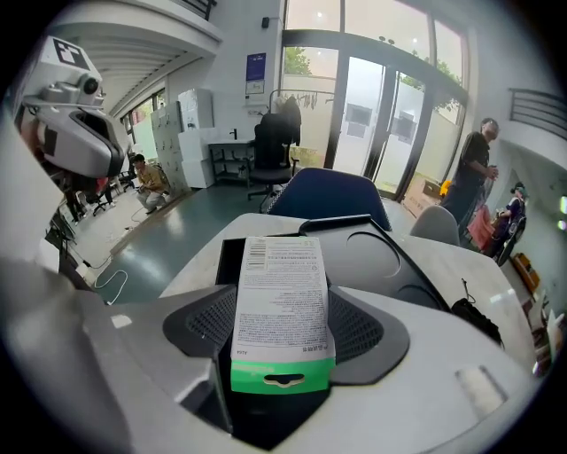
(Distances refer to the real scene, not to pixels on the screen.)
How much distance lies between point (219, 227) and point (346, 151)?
2223 mm

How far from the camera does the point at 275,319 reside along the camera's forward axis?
76mm

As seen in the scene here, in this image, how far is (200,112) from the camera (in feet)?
5.028

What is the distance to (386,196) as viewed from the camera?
2.170 meters

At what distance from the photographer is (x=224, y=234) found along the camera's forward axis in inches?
11.02

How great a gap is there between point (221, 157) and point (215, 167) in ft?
0.685

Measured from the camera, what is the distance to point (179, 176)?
2.205 metres

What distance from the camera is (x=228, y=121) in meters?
1.798

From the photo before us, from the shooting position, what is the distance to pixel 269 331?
72 mm

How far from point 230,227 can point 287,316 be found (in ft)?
0.852

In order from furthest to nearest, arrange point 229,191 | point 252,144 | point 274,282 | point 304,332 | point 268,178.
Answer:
1. point 229,191
2. point 252,144
3. point 268,178
4. point 274,282
5. point 304,332

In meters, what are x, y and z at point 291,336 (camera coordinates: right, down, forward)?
(0.005, 0.071, 0.069)

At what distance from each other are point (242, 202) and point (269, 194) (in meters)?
0.399

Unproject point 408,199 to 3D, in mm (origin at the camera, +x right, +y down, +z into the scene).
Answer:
(2196, -407, 1847)

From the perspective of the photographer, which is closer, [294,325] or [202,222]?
[294,325]

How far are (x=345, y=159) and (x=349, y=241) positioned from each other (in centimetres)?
236.0

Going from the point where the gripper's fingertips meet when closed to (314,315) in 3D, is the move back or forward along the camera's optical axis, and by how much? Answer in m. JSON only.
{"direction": "back", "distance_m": 0.028}

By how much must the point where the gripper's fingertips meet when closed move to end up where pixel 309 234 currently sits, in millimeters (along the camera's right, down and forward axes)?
(43, -37, 83)

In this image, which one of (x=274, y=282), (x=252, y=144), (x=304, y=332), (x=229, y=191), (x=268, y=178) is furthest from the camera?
(x=229, y=191)

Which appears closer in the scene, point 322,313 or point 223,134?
point 322,313

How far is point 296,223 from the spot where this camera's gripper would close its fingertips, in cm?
22.7

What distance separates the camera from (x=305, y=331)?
0.235 ft

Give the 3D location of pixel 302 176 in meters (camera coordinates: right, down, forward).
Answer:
(0.063, -0.161, 0.450)

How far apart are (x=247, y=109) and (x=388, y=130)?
2224 mm

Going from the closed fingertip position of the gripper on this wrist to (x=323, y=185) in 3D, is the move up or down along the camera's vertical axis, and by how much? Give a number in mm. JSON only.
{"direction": "up", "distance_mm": 181}

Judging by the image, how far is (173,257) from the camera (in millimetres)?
1051

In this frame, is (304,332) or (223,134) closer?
(304,332)
